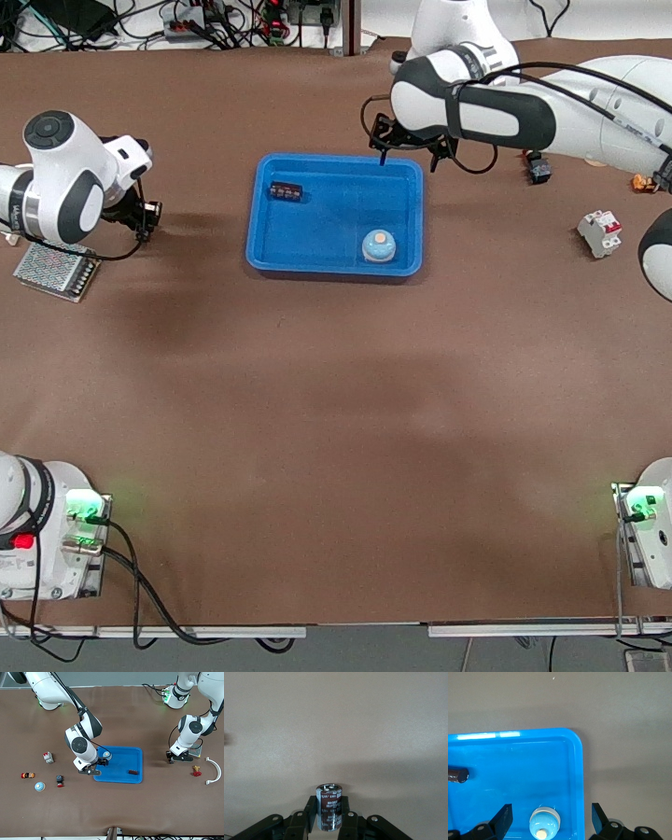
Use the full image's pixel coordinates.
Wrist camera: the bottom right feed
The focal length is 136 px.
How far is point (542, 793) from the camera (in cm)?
28.0
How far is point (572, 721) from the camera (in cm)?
25.0
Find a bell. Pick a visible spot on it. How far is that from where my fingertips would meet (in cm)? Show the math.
Where the fingertips would meet: at (551, 805), depth ≈ 16.4 cm
Bell: at (545, 821), depth ≈ 25.7 cm
Forward = object depth - fingertip depth = 25.7 - 16.4 = 9.3 cm
Right of the fingertips ≈ -1.9 cm
Down from the fingertips ≈ 6.4 cm
Straight-line distance = sqrt(forward^2 + right^2 + down^2) = sqrt(9.3^2 + (-1.9)^2 + 6.4^2) = 11.4 cm
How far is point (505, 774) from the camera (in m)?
0.280
